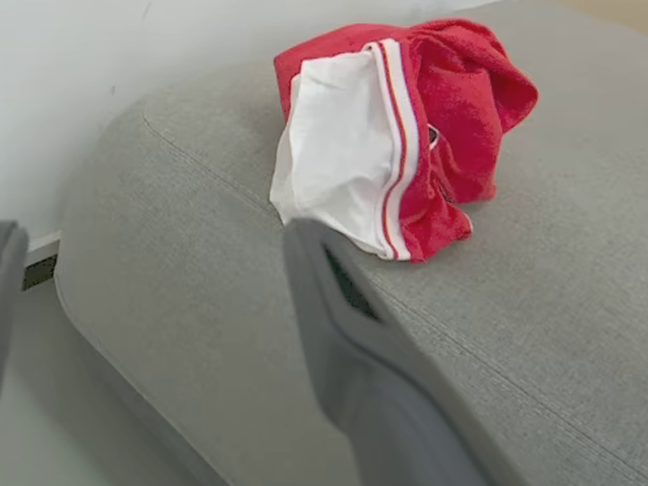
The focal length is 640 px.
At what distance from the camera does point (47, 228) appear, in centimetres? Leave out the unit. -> 69.8
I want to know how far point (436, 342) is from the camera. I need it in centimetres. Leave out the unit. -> 42.4
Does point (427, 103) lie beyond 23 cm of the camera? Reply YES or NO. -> YES
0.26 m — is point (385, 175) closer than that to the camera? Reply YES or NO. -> NO
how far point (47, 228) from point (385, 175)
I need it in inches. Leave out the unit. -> 17.6
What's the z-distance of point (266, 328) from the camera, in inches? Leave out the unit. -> 17.9
